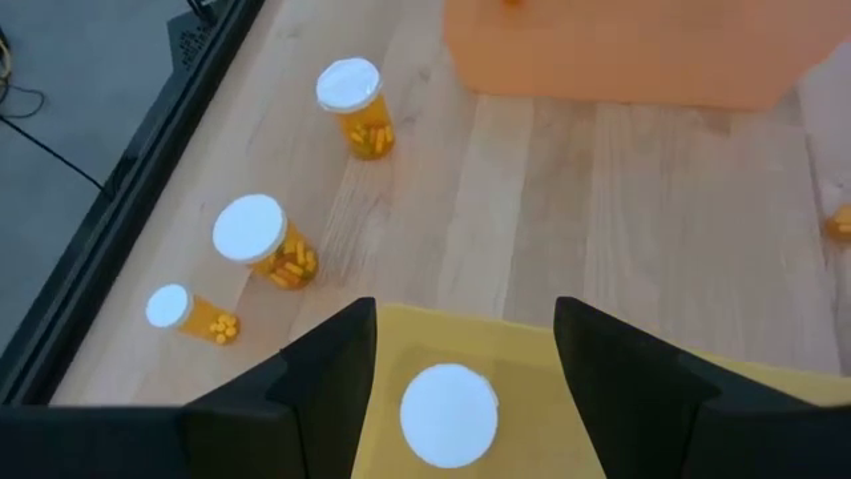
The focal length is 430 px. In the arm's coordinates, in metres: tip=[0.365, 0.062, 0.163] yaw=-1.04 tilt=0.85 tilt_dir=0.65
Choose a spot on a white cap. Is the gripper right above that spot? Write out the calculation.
White cap: pixel (451, 415)
Spot straight below the gripper: (483, 387)
Gap right in the picture ≈ -0.015 m
Gap up in the picture ≈ -0.011 m
Picture right, in the arm's axes = (cos(yaw), sin(yaw)) = (cos(-1.04), sin(-1.04)) = (0.506, -0.862)
Picture up, in the arm's axes = (-sin(yaw), cos(yaw)) = (0.862, 0.506)
Move = gap right × picture right + gap up × picture up = -0.015 × (0.506, -0.862) + (-0.011) × (0.862, 0.506) = (-0.017, 0.007) m
Target = tip + move = (0.365, 0.062) + (-0.017, 0.007) = (0.348, 0.069) m
Distance to move = √((-0.017)² + 0.007²) = 0.018 m
Lined up (within 0.02 m)? 0.018 < 0.02, so yes
